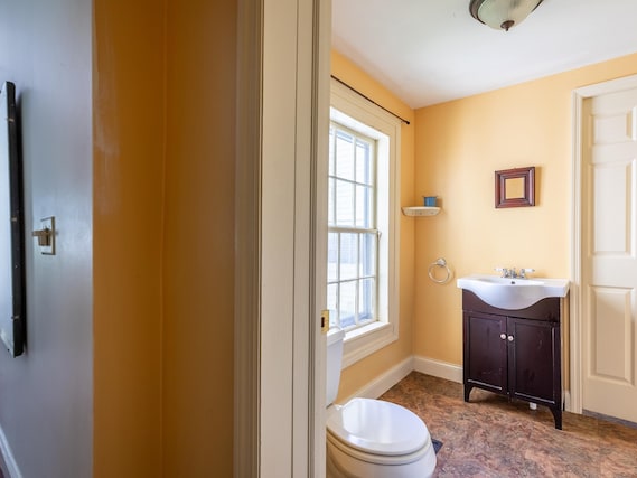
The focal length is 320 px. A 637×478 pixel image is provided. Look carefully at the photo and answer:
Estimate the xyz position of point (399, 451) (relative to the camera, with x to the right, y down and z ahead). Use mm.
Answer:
(275, 725, 1102)

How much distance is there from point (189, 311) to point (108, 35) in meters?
0.63

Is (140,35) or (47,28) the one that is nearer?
(140,35)

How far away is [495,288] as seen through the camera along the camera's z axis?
2.04 metres

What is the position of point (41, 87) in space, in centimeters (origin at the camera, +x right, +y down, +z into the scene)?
(-91, -50, 107)

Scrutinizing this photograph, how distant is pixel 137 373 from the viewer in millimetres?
765

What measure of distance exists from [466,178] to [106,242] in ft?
8.22

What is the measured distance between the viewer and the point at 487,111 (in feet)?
8.09

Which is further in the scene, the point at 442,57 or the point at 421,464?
the point at 442,57

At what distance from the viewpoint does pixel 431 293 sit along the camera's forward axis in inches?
107

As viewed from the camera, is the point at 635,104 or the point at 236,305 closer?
the point at 236,305

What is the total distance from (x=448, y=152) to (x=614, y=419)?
2096mm

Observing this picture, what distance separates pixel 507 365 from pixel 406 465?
1331 mm

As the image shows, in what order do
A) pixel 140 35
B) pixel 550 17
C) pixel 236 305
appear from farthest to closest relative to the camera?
pixel 550 17 > pixel 140 35 > pixel 236 305

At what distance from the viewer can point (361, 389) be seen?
7.15 ft

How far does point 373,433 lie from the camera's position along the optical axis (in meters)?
1.23

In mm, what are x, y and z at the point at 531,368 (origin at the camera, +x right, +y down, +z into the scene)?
(1307, 798, 1982)

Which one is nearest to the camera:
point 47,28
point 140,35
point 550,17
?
point 140,35

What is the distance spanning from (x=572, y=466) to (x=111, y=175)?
2362mm

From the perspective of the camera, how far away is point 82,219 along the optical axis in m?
0.76

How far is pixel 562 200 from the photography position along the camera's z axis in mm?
2183

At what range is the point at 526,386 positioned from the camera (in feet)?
6.55

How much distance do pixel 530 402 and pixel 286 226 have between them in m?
2.23
